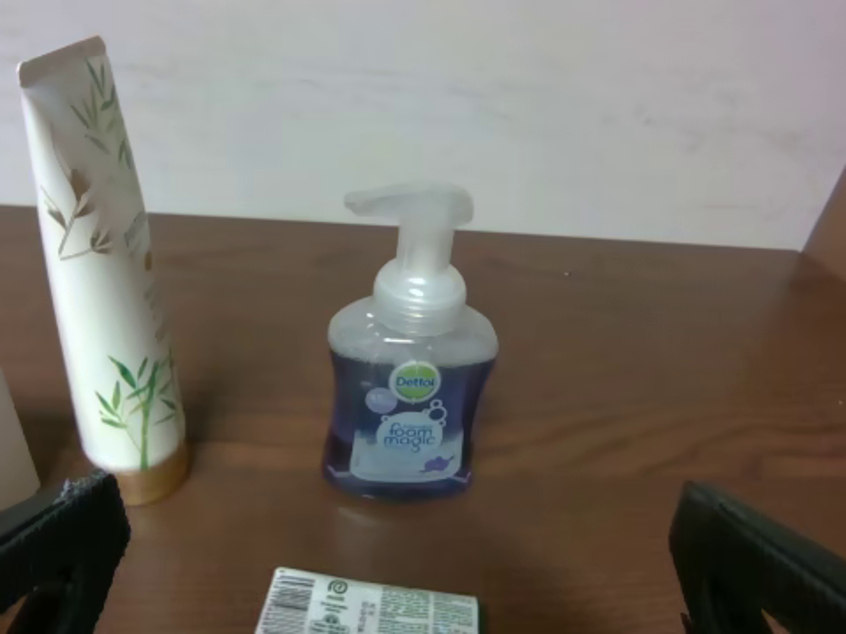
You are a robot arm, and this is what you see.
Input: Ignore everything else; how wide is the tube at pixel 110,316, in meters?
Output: 0.041 meters
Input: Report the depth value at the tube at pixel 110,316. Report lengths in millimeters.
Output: 234 millimeters
